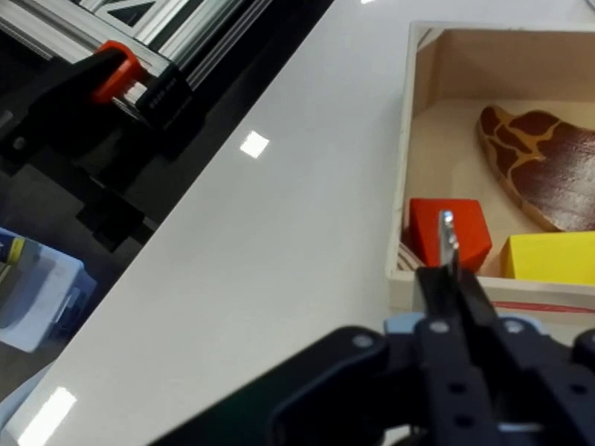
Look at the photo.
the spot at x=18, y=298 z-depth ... 44.6 in.
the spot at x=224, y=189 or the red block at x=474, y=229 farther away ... The spot at x=224, y=189.
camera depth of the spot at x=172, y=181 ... 14.9 in.
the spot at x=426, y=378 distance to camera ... 3.9 in.
